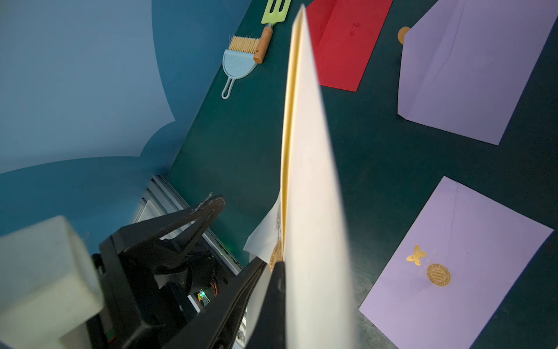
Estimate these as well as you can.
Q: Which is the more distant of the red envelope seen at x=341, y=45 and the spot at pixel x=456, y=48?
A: Looks like the red envelope seen at x=341, y=45.
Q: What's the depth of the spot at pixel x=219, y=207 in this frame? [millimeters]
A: 181 millimeters.
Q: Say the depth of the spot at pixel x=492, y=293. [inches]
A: Approximately 9.3 inches.
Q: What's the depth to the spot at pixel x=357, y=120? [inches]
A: The depth is 13.7 inches.
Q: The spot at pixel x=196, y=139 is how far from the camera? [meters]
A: Somewhere near 0.533 meters.
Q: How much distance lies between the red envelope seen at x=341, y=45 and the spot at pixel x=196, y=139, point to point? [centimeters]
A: approx 40.6 centimeters
